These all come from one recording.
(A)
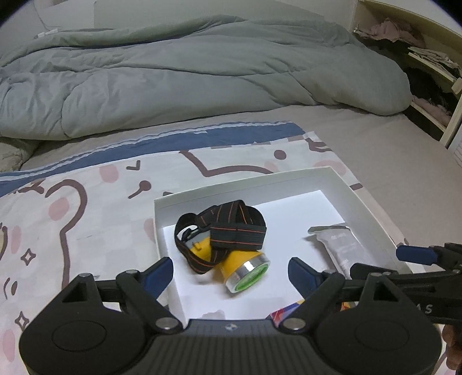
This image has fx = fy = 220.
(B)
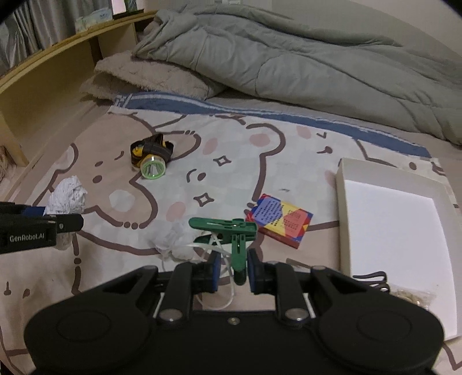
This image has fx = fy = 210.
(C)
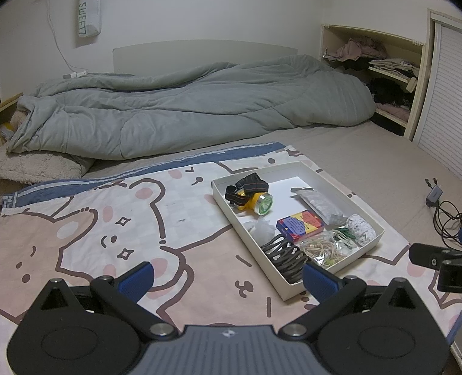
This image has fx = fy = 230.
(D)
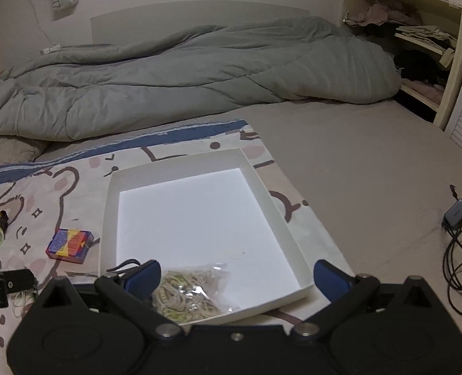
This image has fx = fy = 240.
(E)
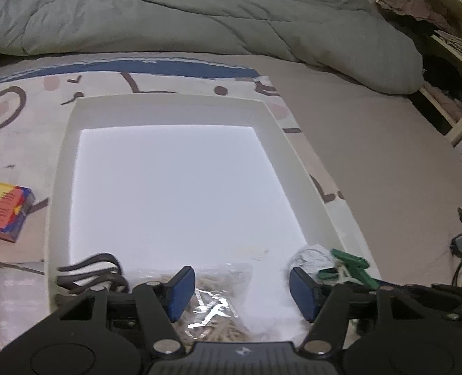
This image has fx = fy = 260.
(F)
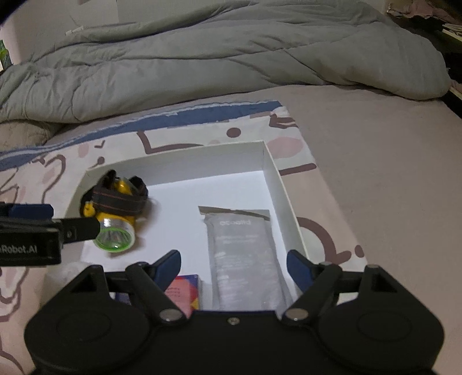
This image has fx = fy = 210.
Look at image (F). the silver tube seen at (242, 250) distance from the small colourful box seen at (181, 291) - 7.0 centimeters
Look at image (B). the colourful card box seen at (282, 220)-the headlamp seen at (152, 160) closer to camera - the colourful card box
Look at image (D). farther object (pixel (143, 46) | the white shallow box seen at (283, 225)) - pixel (143, 46)
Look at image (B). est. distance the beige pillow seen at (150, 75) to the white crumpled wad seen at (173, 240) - 52.9 centimeters
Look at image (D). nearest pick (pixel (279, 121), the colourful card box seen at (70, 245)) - the colourful card box seen at (70, 245)
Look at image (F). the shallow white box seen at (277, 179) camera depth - 23.6 centimeters
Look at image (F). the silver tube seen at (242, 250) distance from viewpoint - 20.5 centimeters
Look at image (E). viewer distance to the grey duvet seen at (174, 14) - 50.0 centimeters
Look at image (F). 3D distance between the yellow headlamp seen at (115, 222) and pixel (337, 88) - 64.6 centimeters
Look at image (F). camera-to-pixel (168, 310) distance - 5.7 centimeters
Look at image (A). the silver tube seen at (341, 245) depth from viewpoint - 25.1 centimeters
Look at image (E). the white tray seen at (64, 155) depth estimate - 23.2 centimeters
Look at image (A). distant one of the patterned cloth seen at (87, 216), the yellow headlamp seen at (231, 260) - the patterned cloth
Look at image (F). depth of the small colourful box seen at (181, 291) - 18.1 centimeters
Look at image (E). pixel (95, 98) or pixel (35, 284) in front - pixel (35, 284)
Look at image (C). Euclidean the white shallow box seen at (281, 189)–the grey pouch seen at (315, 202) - 10.6 centimeters
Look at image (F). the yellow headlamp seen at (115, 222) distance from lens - 20.5 centimeters
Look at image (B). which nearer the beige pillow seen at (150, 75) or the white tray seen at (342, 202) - the white tray
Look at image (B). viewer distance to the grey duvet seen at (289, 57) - 56.7 centimeters
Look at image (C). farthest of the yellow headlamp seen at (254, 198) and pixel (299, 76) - pixel (299, 76)
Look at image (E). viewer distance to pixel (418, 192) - 47.9 centimeters
